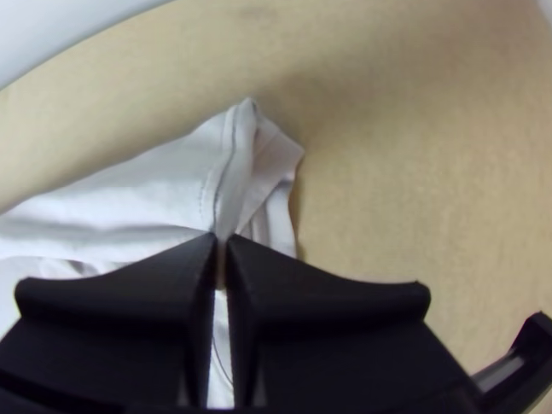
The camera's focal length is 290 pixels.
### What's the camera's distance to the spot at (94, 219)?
roughly 17.7 cm

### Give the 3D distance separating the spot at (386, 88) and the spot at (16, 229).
roughly 31.9 cm

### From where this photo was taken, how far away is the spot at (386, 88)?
roughly 17.2 cm

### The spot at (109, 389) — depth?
roughly 2.7 cm

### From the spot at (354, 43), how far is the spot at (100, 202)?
roughly 20.6 cm

